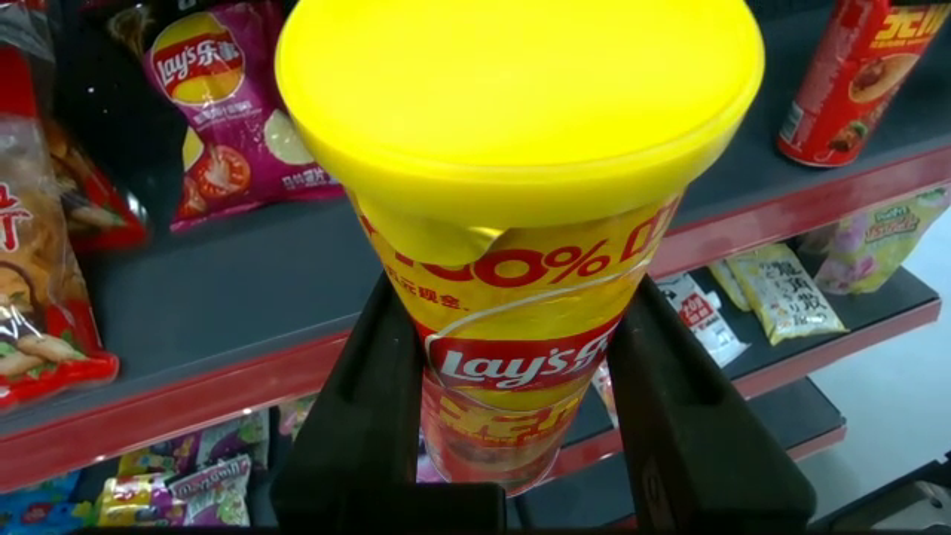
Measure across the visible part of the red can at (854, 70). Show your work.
True size ~ 6.6 cm
Edge pixels: (819, 48), (892, 95)
Size in pixels = sqrt((892 - 819)**2 + (95 - 48)**2) = 87 px
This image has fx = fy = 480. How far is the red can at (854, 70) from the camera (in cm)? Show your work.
Distance from the camera = focal length * true size / size in pixels = 480 * 6.6 / 87 = 36.4 cm
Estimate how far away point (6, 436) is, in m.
0.304
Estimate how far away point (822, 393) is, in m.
1.122
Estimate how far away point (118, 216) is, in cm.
42.3
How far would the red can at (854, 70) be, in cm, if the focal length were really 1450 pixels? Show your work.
Distance from the camera = focal length * true size / size in pixels = 1450 * 6.6 / 87 = 110.0 cm
